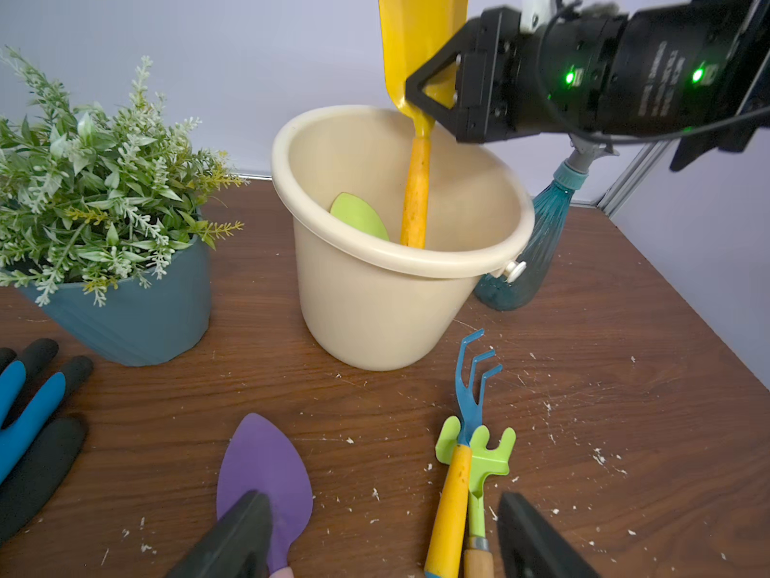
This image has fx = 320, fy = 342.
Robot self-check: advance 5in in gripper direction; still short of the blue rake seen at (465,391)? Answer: yes
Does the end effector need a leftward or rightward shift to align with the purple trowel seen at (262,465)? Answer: It's left for the purple trowel seen at (262,465).
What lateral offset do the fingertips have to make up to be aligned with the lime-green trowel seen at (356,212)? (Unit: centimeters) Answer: 2.4cm left, more or less.
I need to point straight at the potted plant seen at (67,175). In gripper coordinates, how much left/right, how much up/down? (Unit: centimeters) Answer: The in-plane displacement from the gripper axis to the potted plant seen at (67,175) amounts to 17.6cm left and 7.0cm up.
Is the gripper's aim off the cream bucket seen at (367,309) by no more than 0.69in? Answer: no
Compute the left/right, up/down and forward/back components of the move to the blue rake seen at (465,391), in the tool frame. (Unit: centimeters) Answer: Measured from the fingertips in the tool frame, the blue rake seen at (465,391) lies 8.8cm right, 13.1cm down and 19.8cm forward.
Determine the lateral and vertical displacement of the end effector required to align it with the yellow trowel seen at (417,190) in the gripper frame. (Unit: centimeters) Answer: It's 3.5cm right and 4.5cm up.
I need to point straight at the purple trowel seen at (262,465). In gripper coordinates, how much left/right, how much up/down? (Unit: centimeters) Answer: It's 9.8cm left and 14.3cm down in the gripper's frame.
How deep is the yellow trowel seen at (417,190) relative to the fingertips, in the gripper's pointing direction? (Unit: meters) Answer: About 0.253m along the axis.
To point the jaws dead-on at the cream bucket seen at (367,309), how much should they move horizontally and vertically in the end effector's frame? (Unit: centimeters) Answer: The alignment correction needed for the cream bucket seen at (367,309) in the tool frame is 0.9cm left and 3.2cm down.
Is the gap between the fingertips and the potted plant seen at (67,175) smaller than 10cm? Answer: no
